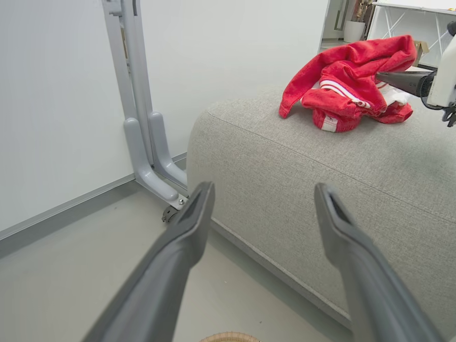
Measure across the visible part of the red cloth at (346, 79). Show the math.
True span ~ 13.1 cm
Edge pixels: (341, 46), (355, 127)
Apparent span = sqrt((355 - 341)**2 + (127 - 46)**2) = 82 px
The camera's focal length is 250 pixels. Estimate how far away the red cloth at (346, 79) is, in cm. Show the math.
Depth = focal length * true span / apparent span = 250 * 13.1 / 82 = 39.9 cm
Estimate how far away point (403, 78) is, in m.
0.340
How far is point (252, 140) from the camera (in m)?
0.424
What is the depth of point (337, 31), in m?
4.576
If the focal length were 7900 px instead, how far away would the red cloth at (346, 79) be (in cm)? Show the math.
Depth = focal length * true span / apparent span = 7900 * 13.1 / 82 = 1262.1 cm
